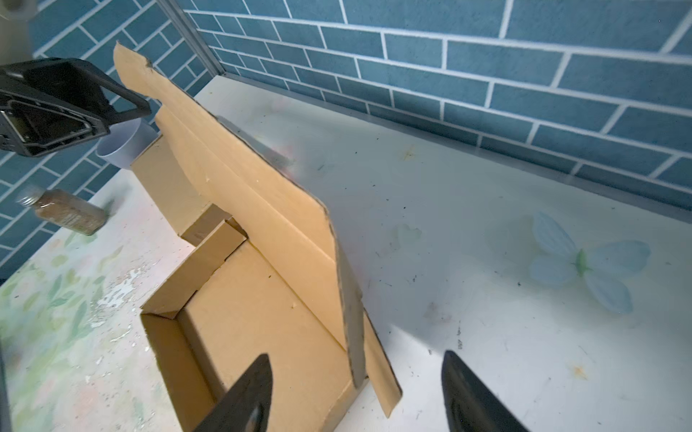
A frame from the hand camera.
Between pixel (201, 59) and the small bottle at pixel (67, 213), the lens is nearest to the small bottle at pixel (67, 213).
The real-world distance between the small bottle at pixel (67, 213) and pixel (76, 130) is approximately 37.1 cm.
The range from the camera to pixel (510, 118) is 32.2 cm.
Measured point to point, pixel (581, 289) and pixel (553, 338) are 6.0 cm apart.
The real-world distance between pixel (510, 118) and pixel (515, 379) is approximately 29.1 cm.
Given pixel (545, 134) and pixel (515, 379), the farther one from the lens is pixel (545, 134).
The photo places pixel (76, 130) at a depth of 25.4 cm.
